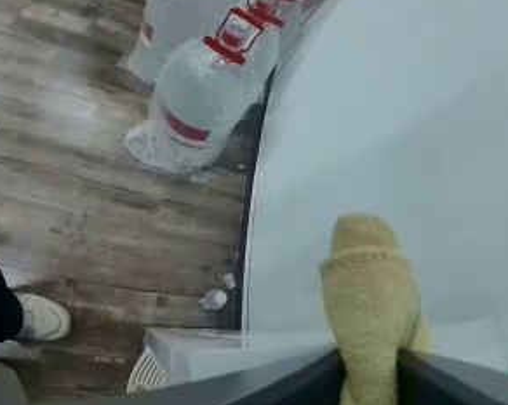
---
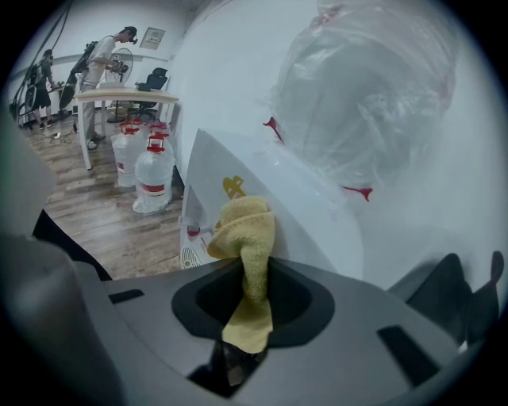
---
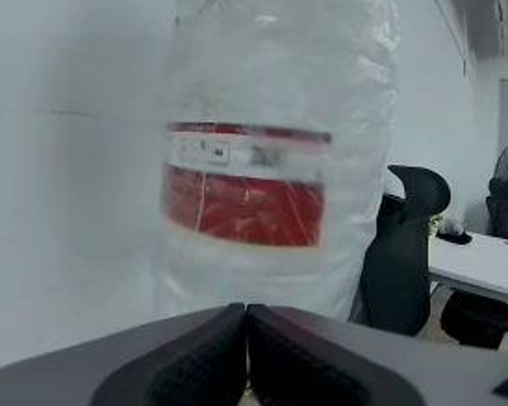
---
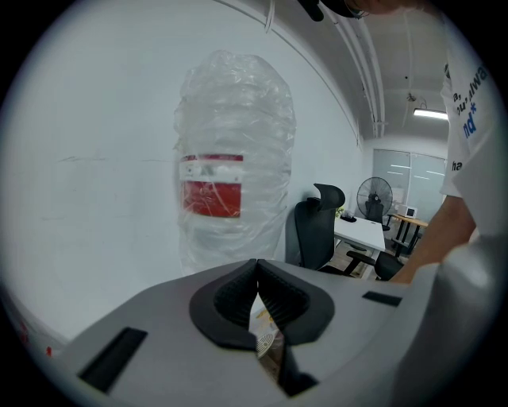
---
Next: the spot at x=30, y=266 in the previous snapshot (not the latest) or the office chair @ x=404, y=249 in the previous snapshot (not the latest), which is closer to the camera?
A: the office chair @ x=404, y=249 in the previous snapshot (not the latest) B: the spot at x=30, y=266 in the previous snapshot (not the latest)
B: the spot at x=30, y=266 in the previous snapshot (not the latest)

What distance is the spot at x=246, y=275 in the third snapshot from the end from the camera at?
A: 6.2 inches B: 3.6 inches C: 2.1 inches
B: 3.6 inches

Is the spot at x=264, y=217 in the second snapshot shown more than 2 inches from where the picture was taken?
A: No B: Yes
B: Yes

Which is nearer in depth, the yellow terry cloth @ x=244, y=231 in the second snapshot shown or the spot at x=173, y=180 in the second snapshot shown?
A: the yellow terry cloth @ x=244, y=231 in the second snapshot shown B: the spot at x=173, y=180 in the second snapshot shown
A: the yellow terry cloth @ x=244, y=231 in the second snapshot shown

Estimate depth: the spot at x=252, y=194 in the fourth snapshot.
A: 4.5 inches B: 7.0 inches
B: 7.0 inches

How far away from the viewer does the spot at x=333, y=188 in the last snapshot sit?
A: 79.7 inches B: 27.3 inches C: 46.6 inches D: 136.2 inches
B: 27.3 inches

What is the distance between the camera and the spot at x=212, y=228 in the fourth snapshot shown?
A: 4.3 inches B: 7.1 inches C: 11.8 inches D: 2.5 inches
B: 7.1 inches

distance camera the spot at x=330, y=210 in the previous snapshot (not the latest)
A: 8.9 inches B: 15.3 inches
A: 8.9 inches

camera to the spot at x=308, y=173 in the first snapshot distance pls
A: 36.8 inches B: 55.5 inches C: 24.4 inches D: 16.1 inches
C: 24.4 inches

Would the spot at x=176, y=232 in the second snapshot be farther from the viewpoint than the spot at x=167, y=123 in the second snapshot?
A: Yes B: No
B: No

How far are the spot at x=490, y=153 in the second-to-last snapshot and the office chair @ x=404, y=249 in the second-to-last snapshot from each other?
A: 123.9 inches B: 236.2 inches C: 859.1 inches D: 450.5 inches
A: 123.9 inches

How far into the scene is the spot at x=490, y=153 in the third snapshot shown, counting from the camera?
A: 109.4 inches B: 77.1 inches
A: 109.4 inches

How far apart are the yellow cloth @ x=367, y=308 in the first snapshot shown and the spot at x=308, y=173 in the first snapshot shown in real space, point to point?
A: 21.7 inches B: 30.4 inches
A: 21.7 inches

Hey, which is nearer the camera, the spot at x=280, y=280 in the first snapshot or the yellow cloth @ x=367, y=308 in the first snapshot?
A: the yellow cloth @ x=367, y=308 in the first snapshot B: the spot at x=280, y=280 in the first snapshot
A: the yellow cloth @ x=367, y=308 in the first snapshot

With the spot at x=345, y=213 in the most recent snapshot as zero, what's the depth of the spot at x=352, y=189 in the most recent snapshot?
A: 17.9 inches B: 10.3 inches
A: 17.9 inches

